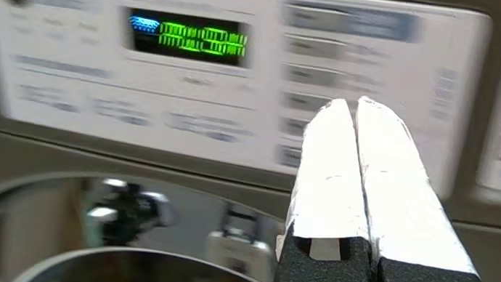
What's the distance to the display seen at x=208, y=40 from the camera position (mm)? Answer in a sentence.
From the viewpoint of this photo, the display seen at x=208, y=40 is 254 mm away.
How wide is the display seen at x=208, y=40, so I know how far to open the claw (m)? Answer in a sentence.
A gripper closing on the display seen at x=208, y=40 needs an opening of about 0.023 m.
